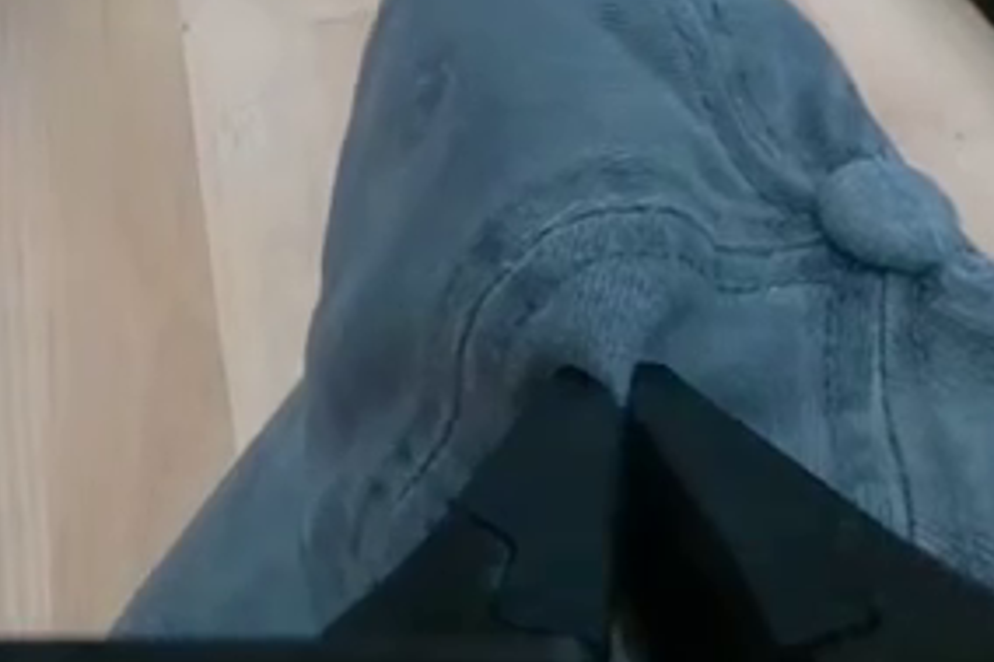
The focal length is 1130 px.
Would pushing the grey hat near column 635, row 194 to the right, as seen from the camera, move it toward the top button near column 883, row 208?
Answer: yes
If I put my fingers on the left side of the top button near column 883, row 208, from the camera's view, are they between the top button near column 883, row 208 and the grey hat?
Answer: yes
